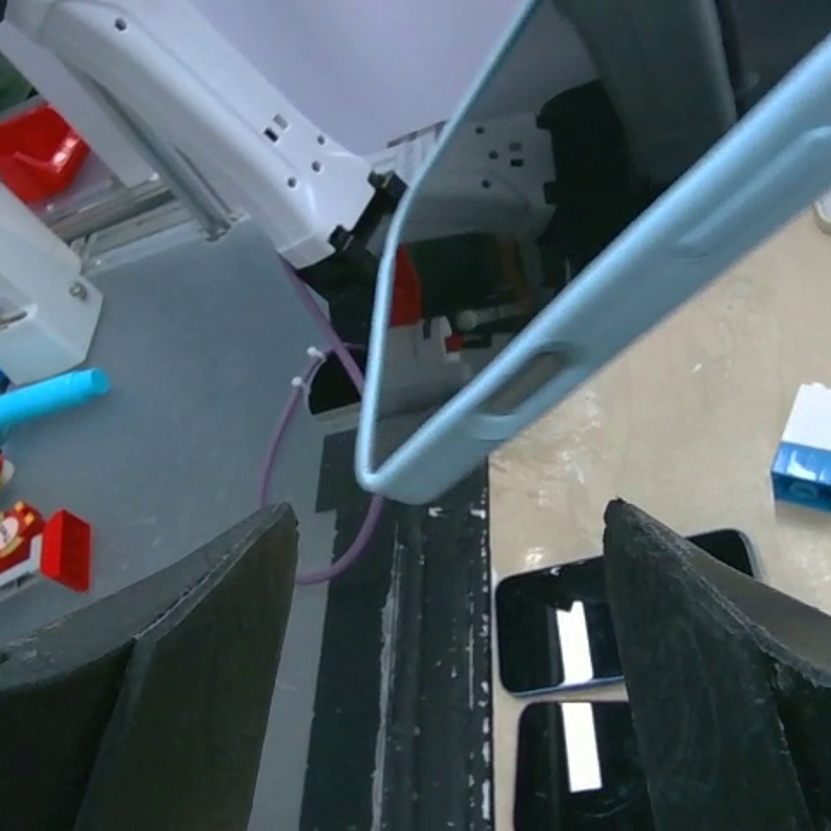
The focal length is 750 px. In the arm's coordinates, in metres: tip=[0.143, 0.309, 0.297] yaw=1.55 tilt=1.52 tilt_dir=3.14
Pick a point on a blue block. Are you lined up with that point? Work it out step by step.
Blue block: at (807, 468)
Where the gripper would land if lowered vertically: below the picture
Offset right in the picture: about 0.104 m
Offset up in the picture: about 0.155 m
Picture right, in the arm's axes = (cos(yaw), sin(yaw)) = (cos(1.55), sin(1.55)) = (0.021, 1.000)
Picture up, in the arm's axes = (-sin(yaw), cos(yaw)) = (-1.000, 0.021)
Move = offset right * picture right + offset up * picture up = 0.104 * (0.021, 1.000) + 0.155 * (-1.000, 0.021) = (-0.153, 0.107) m
Target = tip + move = (0.143, 0.309) + (-0.153, 0.107) = (-0.010, 0.416) m
Distance to move = sqrt((-0.153)^2 + 0.107^2) = 0.187 m
Lined up (within 0.02 m)? 0.187 >= 0.02, so no
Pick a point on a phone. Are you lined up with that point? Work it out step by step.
Phone: at (553, 610)
Where the gripper would land if lowered vertically: below the picture
Offset right in the picture: about -0.045 m
Offset up in the picture: about 0.120 m
Picture right, in the arm's axes = (cos(yaw), sin(yaw)) = (cos(1.55), sin(1.55)) = (0.021, 1.000)
Picture up, in the arm's axes = (-sin(yaw), cos(yaw)) = (-1.000, 0.021)
Move = offset right * picture right + offset up * picture up = -0.045 * (0.021, 1.000) + 0.120 * (-1.000, 0.021) = (-0.121, -0.042) m
Target = tip + move = (0.143, 0.309) + (-0.121, -0.042) = (0.022, 0.267) m
Distance to move = sqrt((-0.121)^2 + (-0.042)^2) = 0.128 m
Lined up (within 0.02 m)? 0.128 >= 0.02, so no
